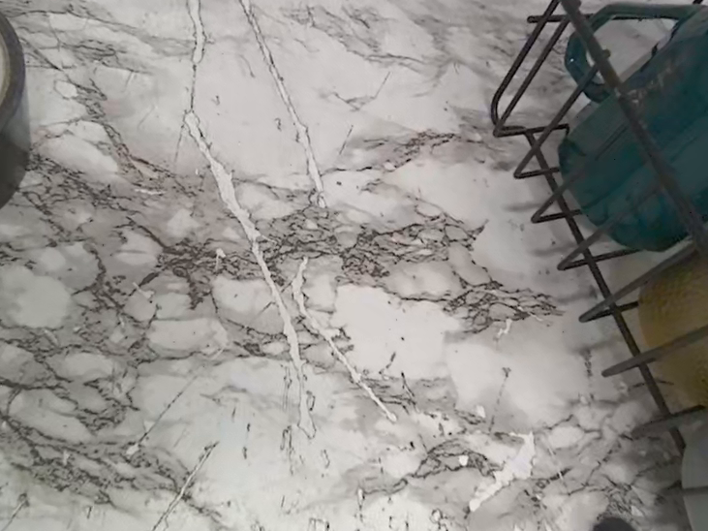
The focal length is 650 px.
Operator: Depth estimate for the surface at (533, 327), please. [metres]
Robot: Close to 0.348 meters.
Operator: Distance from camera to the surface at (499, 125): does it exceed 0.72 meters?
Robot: No
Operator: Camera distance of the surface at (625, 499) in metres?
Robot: 0.330 meters, roughly.
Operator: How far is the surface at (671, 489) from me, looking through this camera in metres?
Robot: It's roughly 0.341 meters from the lens.
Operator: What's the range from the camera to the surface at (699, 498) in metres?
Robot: Roughly 0.311 meters from the viewpoint.
